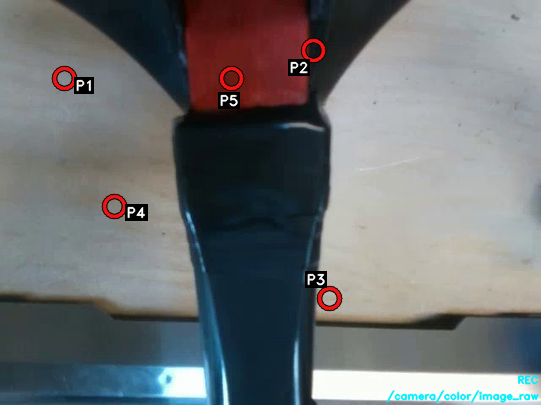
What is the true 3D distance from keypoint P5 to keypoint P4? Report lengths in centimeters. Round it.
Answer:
around 17 cm
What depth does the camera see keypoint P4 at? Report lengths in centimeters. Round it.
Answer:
around 24 cm
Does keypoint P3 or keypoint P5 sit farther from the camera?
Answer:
keypoint P3
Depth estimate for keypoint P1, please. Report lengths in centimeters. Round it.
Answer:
around 23 cm
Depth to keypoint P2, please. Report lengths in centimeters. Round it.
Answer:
around 9 cm
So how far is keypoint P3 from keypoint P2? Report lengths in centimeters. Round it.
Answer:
around 19 cm
